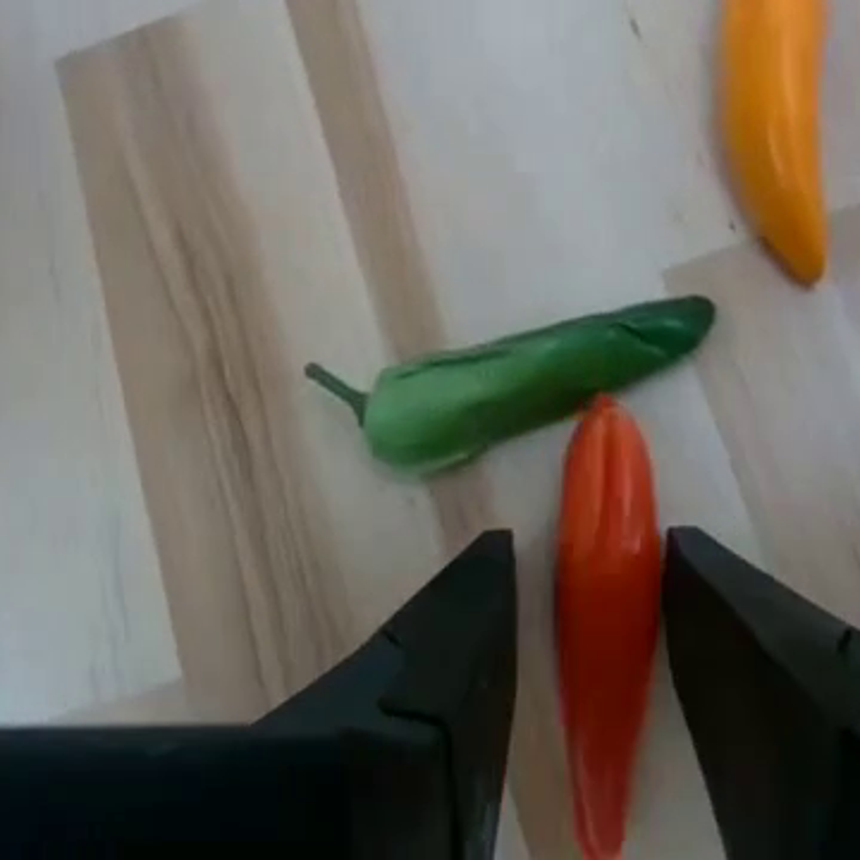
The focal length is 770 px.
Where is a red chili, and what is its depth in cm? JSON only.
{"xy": [605, 596], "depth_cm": 9.6}
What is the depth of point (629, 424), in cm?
10.2
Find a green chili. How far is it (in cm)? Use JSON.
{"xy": [517, 381], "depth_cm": 10.2}
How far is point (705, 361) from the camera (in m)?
0.10
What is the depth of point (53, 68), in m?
0.12
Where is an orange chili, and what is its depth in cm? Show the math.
Location: (775, 120)
Endpoints: (723, 143), (821, 142)
Size in pixels = √((821 - 723)² + (143 - 142)²) = 98 px
True size ≈ 1.3 cm
Distance from the camera = focal length × true size / size in pixels = 770 × 1.3 / 98 = 10.2 cm
